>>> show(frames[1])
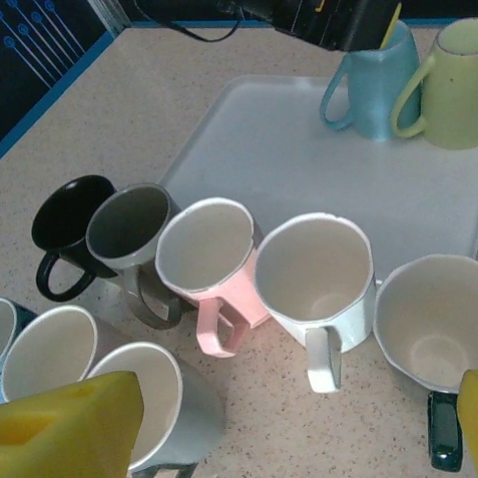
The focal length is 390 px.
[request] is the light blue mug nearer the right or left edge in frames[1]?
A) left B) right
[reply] B) right
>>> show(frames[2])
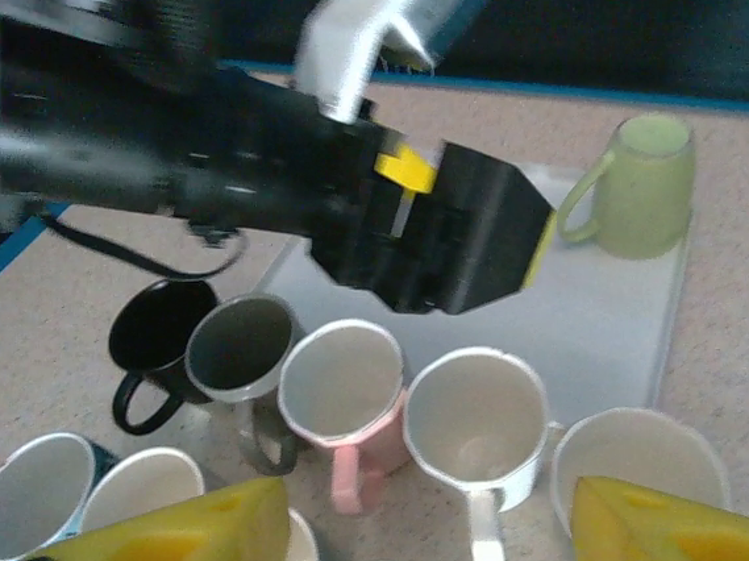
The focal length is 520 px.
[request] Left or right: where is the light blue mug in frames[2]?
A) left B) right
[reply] A) left
